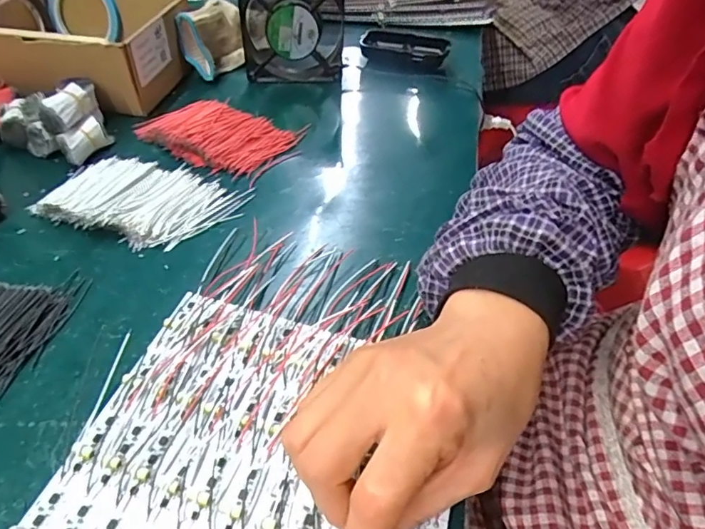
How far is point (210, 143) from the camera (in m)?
0.502
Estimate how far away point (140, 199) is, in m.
0.431
